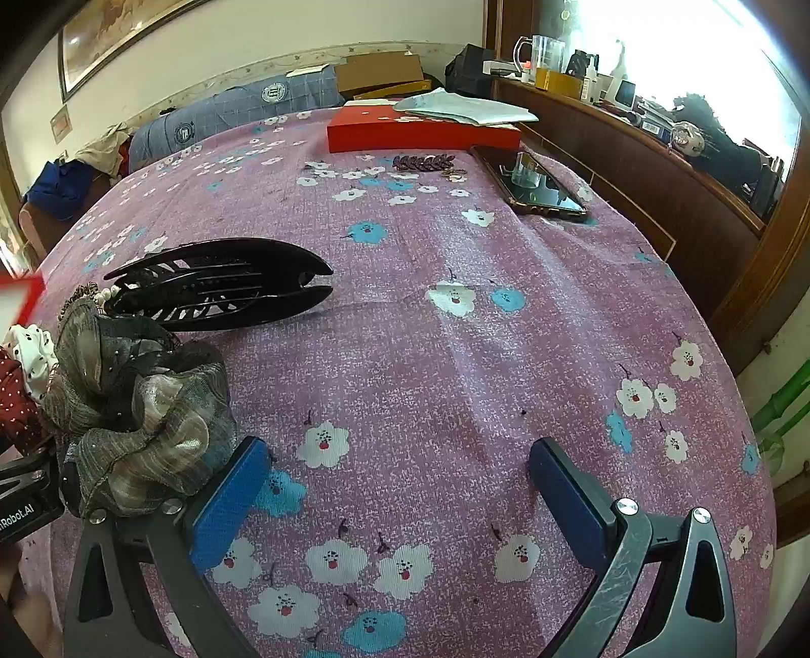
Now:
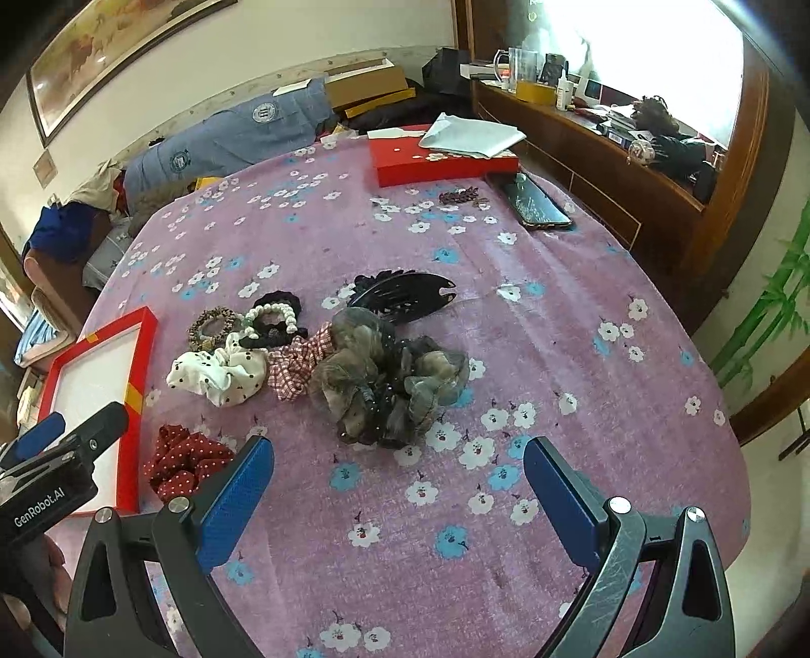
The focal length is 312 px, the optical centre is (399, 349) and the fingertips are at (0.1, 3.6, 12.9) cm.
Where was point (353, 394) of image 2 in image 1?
[64, 440]
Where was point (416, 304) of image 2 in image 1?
[254, 299]
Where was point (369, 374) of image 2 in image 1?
[82, 412]
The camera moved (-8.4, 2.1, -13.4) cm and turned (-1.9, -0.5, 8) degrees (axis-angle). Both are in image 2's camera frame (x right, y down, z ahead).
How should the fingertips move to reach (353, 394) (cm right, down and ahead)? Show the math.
Same point in image 1: (64, 440)
Lens distortion: too large to triangulate
Depth ≈ 19.5 cm
Right of the camera = (x - centre x) * depth / focal length = (353 - 399) * 19.5 / 312 = -2.9 cm
Down from the camera = (y - centre y) * depth / focal length = (394 - 349) * 19.5 / 312 = 2.8 cm
From the fingertips = (right, down, depth) - fingertips = (-2.9, 2.8, 19.5) - (0.1, 3.6, 12.9) = (-3.0, -0.8, 6.6) cm
If I closed now, would that point be between the fingertips? no
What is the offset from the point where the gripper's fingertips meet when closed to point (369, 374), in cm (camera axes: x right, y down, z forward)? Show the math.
Same point in image 1: (82, 412)
Lens distortion: too large to triangulate
Depth ≈ 20.0 cm
Right of the camera = (x - centre x) * depth / focal length = (369 - 399) * 20.0 / 312 = -1.9 cm
Down from the camera = (y - centre y) * depth / focal length = (374 - 349) * 20.0 / 312 = 1.6 cm
From the fingertips = (right, down, depth) - fingertips = (-1.9, 1.6, 20.0) - (0.1, 3.6, 12.9) = (-2.0, -2.0, 7.1) cm
If I closed now, would that point be between the fingertips? no
